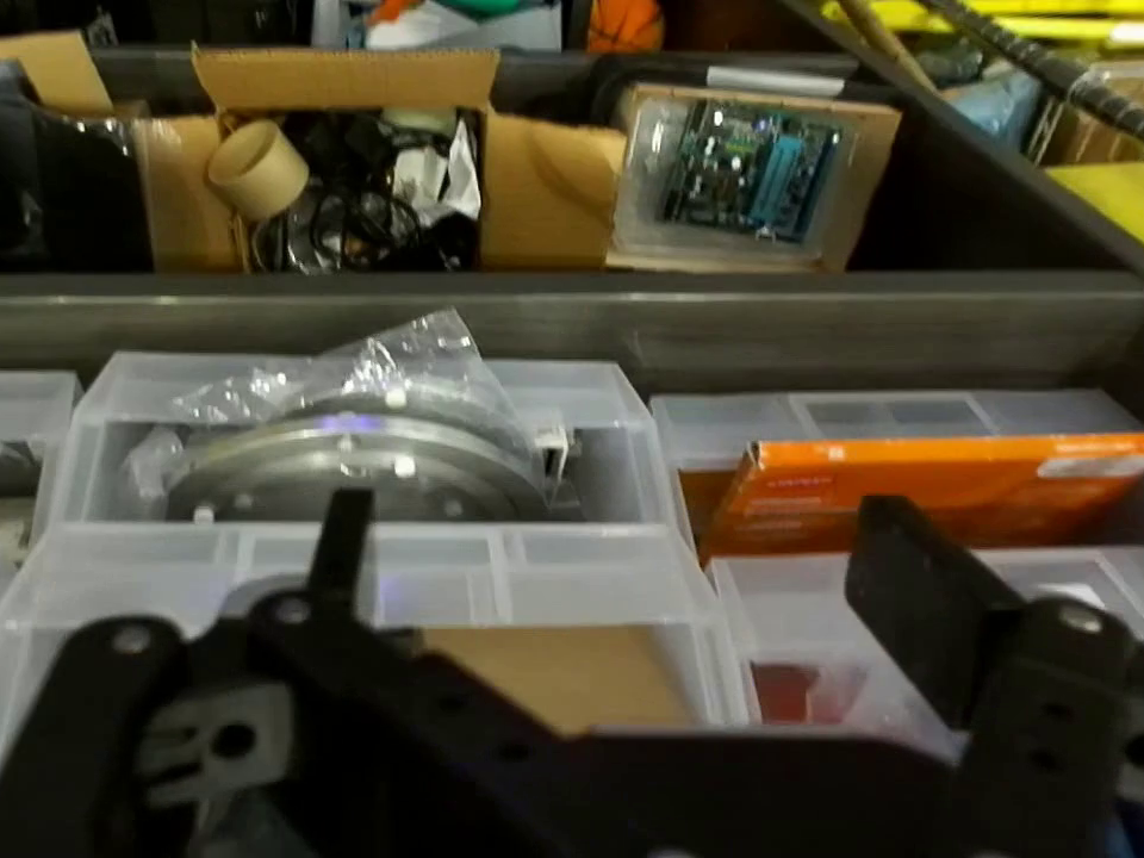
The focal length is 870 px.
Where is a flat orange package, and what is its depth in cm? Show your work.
Pixel: (992, 474)
Edges: (721, 500), (1135, 487)
Span in pixels = sqrt((1135 - 721)**2 + (500 - 487)**2) = 414 px
True span ~ 22.7 cm
Depth = focal length * true span / span in pixels = 870 * 22.7 / 414 = 47.7 cm
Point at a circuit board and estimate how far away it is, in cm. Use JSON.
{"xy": [754, 167], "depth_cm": 69.8}
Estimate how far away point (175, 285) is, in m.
0.46
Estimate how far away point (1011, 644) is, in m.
0.11
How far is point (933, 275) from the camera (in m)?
0.49
